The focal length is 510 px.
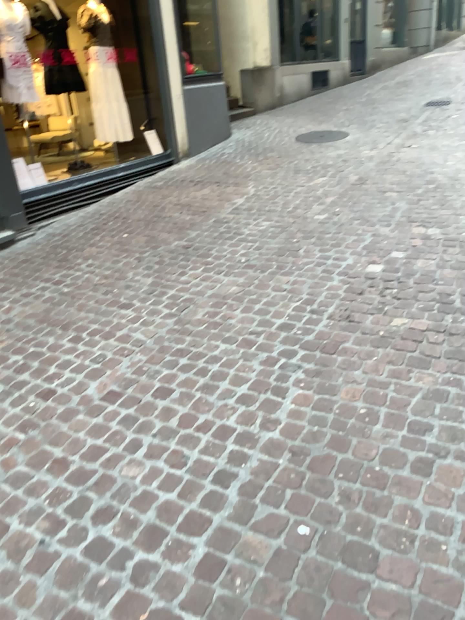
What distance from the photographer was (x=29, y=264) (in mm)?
4125

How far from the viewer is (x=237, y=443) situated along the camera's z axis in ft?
6.63

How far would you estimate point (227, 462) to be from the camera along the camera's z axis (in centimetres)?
193

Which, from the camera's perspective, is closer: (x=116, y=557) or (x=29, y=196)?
(x=116, y=557)

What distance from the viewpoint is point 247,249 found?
3855mm

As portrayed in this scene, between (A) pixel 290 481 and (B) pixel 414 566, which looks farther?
(A) pixel 290 481

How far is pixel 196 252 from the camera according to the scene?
394 centimetres

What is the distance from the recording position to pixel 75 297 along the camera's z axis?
3.43 meters

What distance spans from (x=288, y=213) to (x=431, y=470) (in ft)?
9.87

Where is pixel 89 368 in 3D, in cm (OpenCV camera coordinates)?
(-74, 34, 264)

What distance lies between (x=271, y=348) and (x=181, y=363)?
464mm

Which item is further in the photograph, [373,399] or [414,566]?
[373,399]

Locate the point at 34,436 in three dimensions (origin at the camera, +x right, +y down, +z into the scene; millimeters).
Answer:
(-863, 580, 2219)

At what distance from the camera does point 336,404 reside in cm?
215

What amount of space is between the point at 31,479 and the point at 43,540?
322 millimetres

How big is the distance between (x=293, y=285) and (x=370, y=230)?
1024 millimetres

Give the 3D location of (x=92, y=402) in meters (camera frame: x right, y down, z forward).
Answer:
(-0.65, 0.46, 2.38)

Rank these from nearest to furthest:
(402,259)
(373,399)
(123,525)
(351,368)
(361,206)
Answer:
(123,525) < (373,399) < (351,368) < (402,259) < (361,206)

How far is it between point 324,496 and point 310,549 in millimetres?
214

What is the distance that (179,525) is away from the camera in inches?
66.9

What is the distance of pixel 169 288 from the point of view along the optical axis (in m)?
3.41

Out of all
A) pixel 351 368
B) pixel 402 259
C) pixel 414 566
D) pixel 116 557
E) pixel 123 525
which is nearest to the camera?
pixel 414 566

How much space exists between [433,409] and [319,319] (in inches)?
35.2
